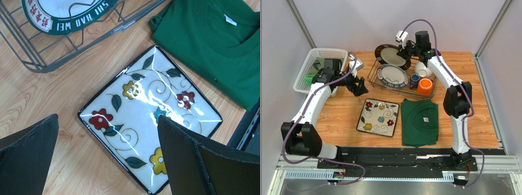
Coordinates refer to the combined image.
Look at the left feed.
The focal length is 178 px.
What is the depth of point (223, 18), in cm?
37.7
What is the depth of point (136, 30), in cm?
37.1
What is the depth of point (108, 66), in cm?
35.5
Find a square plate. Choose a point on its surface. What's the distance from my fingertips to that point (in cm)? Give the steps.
Where the fingertips would meet: pixel (107, 121), depth ~ 14.9 cm
Square plate: pixel (149, 121), depth ~ 34.3 cm
Ahead = object depth - fingertip depth = 34.3 - 14.9 = 19.4 cm
Right of the fingertips ~ 7.9 cm
Down from the fingertips ~ 2.6 cm
Total distance = sqrt(ahead**2 + right**2 + down**2) = sqrt(19.4**2 + 7.9**2 + 2.6**2) = 21.1 cm
